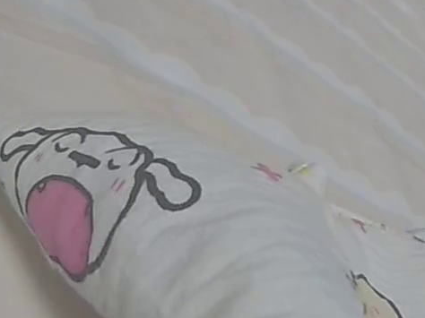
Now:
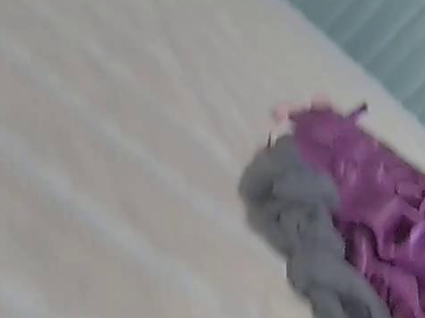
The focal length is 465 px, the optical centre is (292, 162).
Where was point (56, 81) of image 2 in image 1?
[390, 65]
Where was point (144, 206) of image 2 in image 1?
out of view
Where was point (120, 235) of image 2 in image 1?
out of view
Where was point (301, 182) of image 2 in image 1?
out of view
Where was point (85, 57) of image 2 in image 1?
[382, 30]
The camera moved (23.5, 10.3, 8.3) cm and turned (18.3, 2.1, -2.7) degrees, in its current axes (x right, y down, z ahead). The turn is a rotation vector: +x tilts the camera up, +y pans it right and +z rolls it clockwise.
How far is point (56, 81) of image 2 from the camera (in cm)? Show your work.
Same point in image 1: (390, 65)
Lens distortion: too large to triangulate
Depth by eye ≈ 30.6 cm
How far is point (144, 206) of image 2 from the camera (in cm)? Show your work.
Same point in image 1: out of view, so can't triangulate
Depth by eye ≈ 28.6 cm
